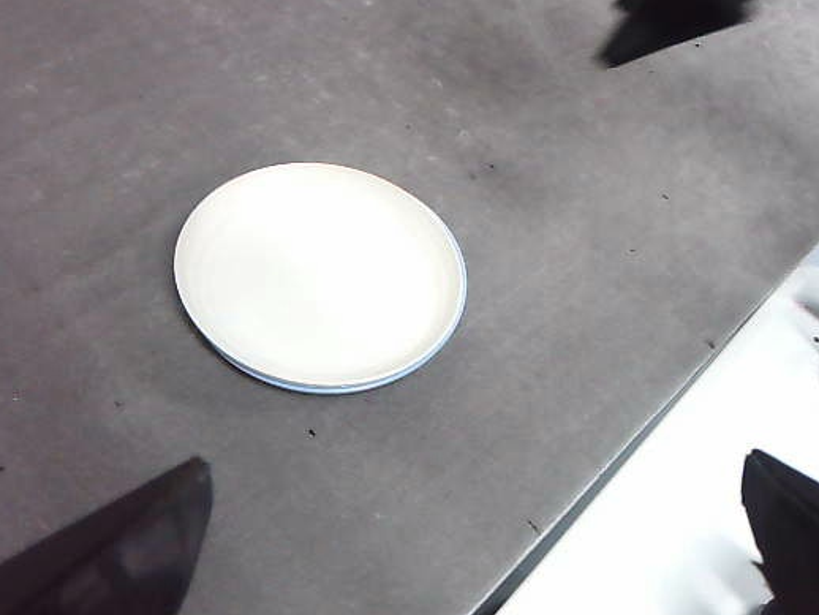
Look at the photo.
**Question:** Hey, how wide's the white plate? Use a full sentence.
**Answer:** The white plate is approximately 20.7 cm in width.

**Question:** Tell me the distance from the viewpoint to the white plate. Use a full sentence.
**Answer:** By my estimate, the white plate is 53.7 cm from the camera.

